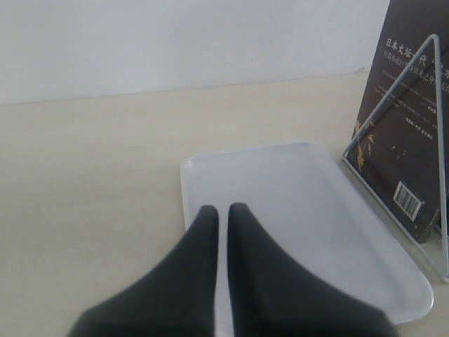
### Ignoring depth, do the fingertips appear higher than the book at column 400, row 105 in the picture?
no

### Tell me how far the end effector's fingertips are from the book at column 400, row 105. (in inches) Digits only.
12.0

